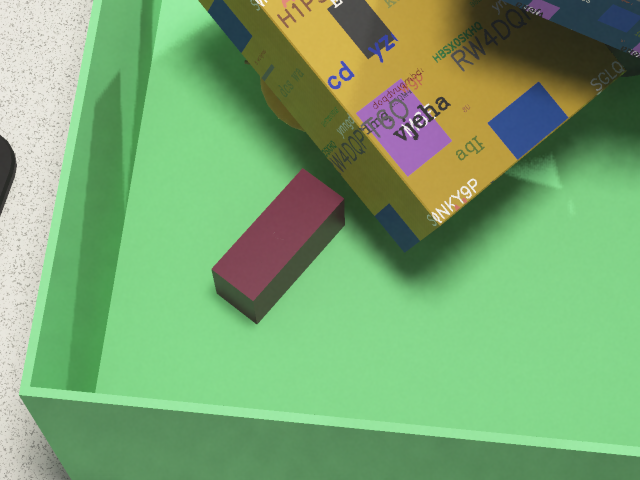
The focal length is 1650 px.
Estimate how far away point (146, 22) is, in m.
1.064
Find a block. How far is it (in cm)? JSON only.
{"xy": [279, 246], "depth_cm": 99.7}
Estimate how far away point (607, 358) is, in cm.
100.7
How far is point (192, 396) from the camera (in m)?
1.004
